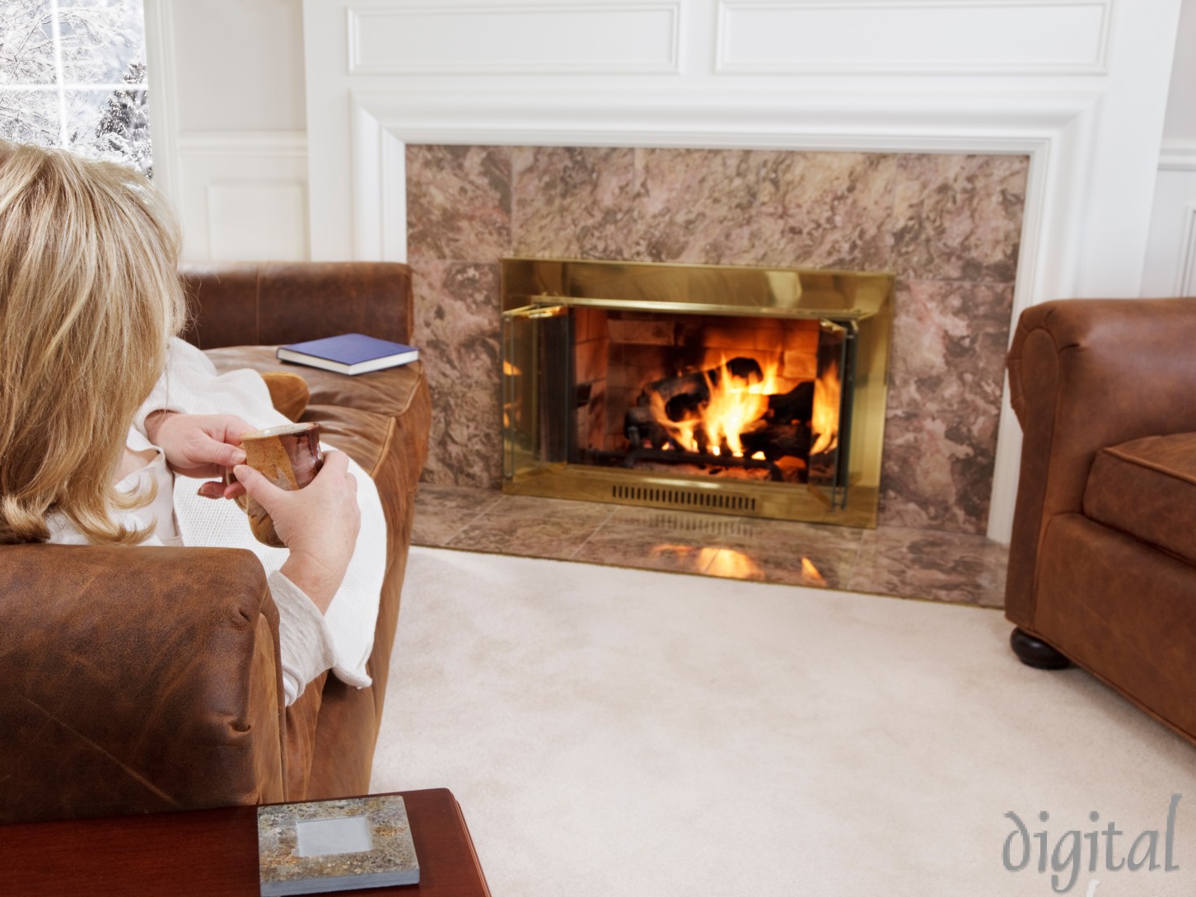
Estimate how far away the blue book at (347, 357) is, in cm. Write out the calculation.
Opposite edges: (276, 354), (418, 354)
Real span ~ 29.2 cm
Span in the image = 418 - 276 = 142 px
Focal length ~ 1200 px
Depth = focal length * real span / span in the image = 1200 * 29.2 / 142 = 246.8 cm
